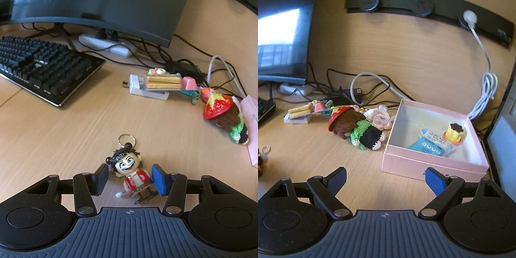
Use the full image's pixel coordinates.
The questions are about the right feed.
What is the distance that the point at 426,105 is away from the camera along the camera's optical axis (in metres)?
0.40

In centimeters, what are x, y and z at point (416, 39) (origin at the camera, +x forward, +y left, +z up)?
(36.9, -8.6, 25.9)

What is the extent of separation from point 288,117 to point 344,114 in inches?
7.59

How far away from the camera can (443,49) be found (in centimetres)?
36.2

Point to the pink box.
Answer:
(425, 166)

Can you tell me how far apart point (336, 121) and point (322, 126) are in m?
0.09

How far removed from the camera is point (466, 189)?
0.08m

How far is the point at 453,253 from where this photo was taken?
3.2 cm

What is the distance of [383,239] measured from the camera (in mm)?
41

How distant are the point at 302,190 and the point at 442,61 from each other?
44.3 centimetres

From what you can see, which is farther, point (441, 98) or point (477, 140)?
point (441, 98)

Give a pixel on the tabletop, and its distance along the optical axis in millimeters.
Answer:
(365, 175), 276 millimeters

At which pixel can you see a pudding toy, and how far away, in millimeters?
(454,133), 365 millimeters

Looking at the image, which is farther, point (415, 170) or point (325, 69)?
point (325, 69)

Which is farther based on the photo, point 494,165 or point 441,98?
point 441,98

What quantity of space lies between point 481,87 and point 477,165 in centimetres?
28.0

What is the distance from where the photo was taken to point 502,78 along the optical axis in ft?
1.11

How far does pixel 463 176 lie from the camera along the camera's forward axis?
243 mm

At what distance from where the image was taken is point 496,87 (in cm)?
32.1

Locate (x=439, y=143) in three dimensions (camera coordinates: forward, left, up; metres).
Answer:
(0.304, -0.112, -0.031)
